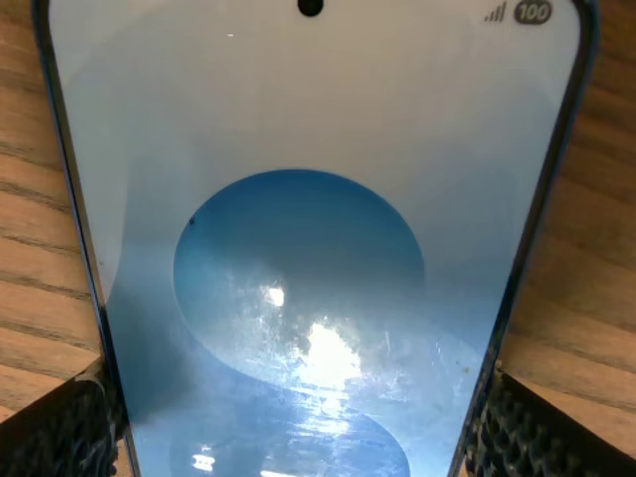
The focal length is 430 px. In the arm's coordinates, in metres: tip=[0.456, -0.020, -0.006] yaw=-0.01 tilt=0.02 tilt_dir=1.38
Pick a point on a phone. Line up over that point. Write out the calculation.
Phone: pixel (297, 199)
Going straight down, the gripper lands at: (296, 391)
Offset right in the image ≈ 0.000 m
Offset up in the image ≈ 0.048 m
Image right, in the arm's axes = (cos(yaw), sin(yaw)) = (cos(-0.01), sin(-0.01)) = (1.000, -0.010)
Image up, in the arm's axes = (-sin(yaw), cos(yaw)) = (0.010, 1.000)
Move = offset right * image right + offset up * image up = 0.000 * (1.000, -0.010) + 0.048 * (0.010, 1.000) = (0.000, 0.048) m
Goal = tip + move = (0.456, -0.020) + (0.000, 0.048) = (0.456, 0.028) m
Distance to move = sqrt(0.000^2 + 0.048^2) = 0.048 m
Already lined up (within 0.02 m)? 0.048 >= 0.02, so no
